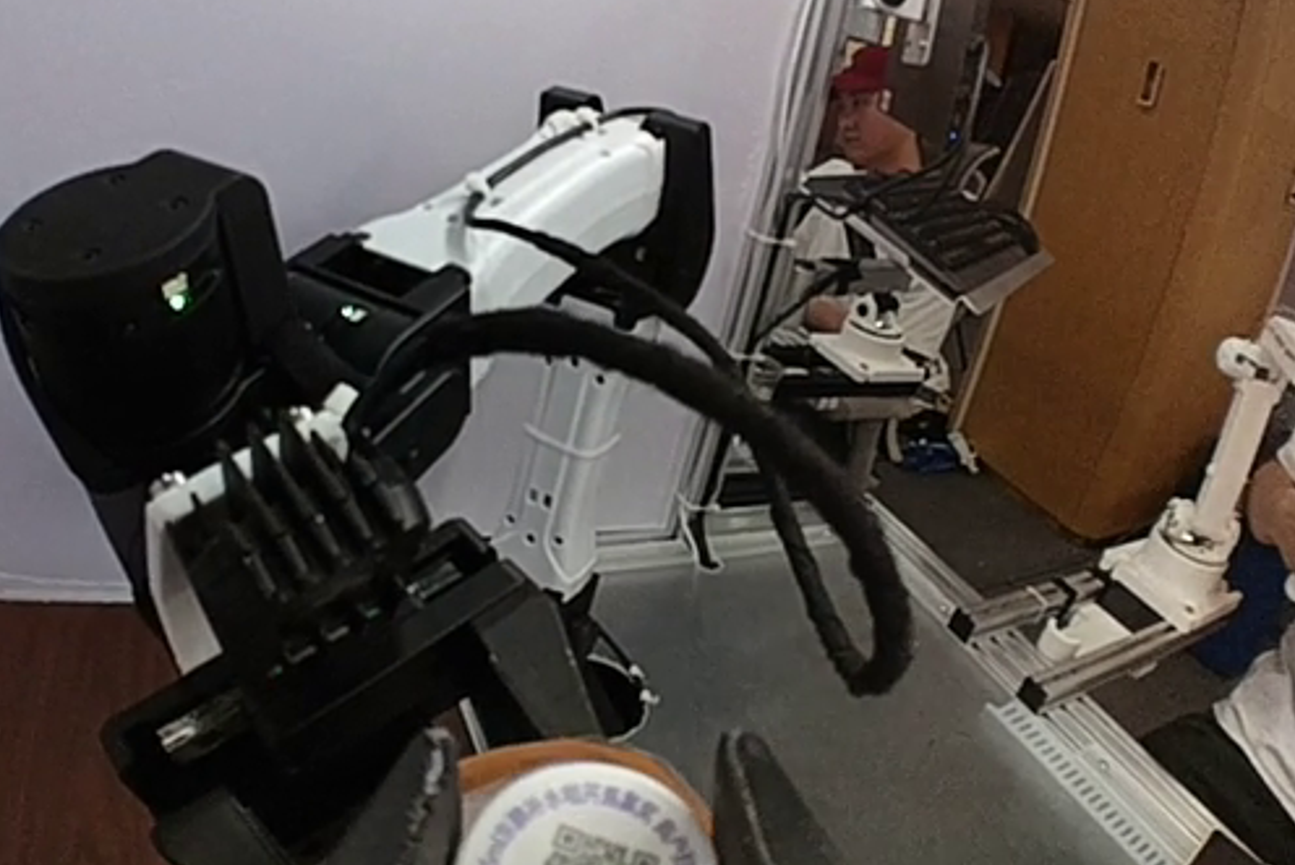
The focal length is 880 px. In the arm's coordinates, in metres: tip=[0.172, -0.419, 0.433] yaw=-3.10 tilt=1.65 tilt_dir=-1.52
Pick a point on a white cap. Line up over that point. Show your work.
White cap: at (573, 834)
Going straight down, the gripper lands at: (586, 776)
Gap right in the image ≈ -0.003 m
Gap up in the image ≈ -0.013 m
Image right, in the arm's axes = (cos(yaw), sin(yaw)) = (cos(-3.10), sin(-3.10)) = (-0.999, -0.042)
Image up, in the arm's axes = (-sin(yaw), cos(yaw)) = (0.042, -0.999)
Move = gap right × image right + gap up × image up = -0.003 × (-0.999, -0.042) + (-0.013) × (0.042, -0.999) = (0.002, 0.013) m
Goal = tip + move = (0.172, -0.419) + (0.002, 0.013) = (0.174, -0.406) m
Distance to move = √(0.002² + 0.013²) = 0.013 m
Already lined up (within 0.02 m)? 0.013 < 0.02, so yes
